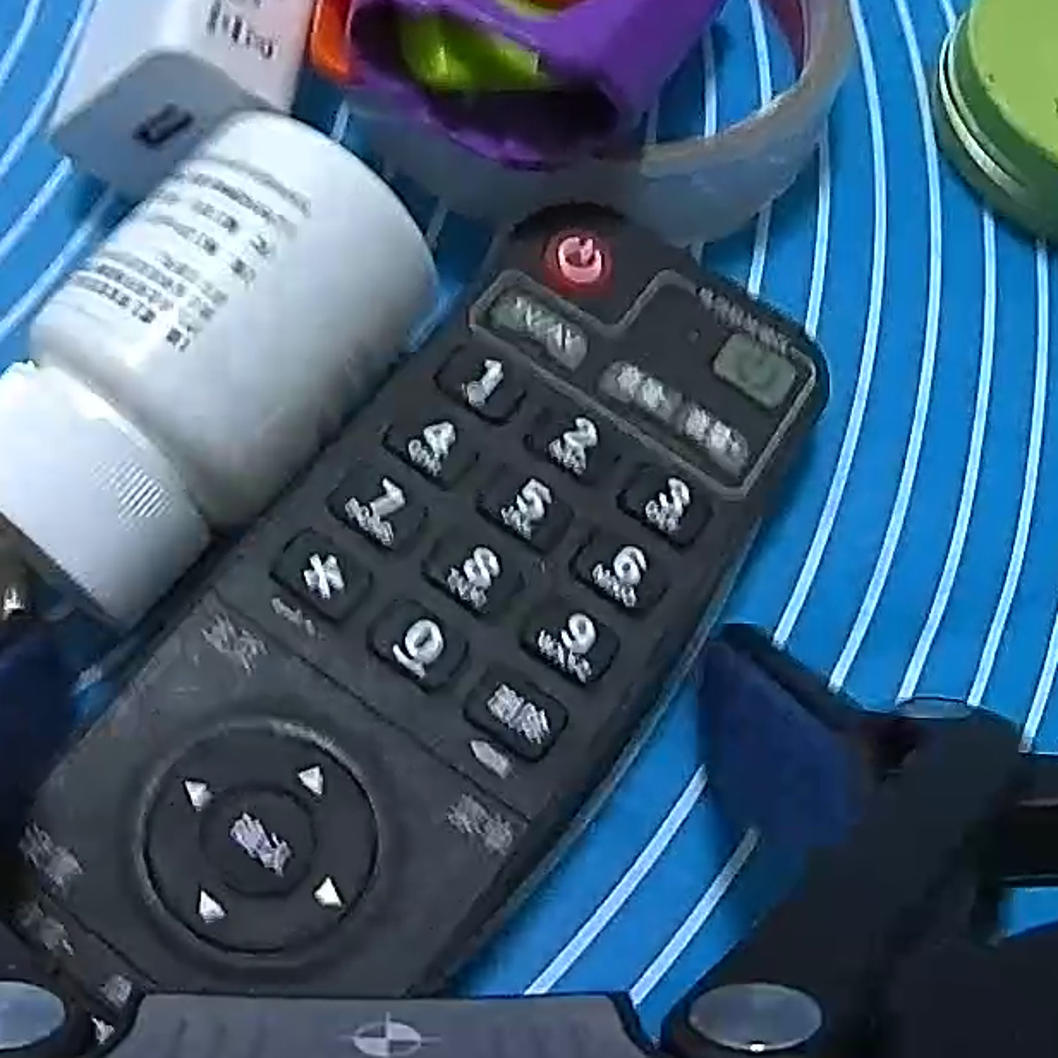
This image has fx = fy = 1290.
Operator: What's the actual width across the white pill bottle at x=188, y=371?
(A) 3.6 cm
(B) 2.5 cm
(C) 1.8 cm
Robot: A
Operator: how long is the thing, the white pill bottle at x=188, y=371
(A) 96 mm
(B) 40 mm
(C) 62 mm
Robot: C
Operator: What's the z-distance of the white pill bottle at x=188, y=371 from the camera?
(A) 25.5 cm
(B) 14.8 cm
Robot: B
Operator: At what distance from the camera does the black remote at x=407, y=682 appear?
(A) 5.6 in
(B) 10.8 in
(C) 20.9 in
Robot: A
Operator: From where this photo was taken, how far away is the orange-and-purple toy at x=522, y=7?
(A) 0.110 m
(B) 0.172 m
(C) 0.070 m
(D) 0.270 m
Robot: B
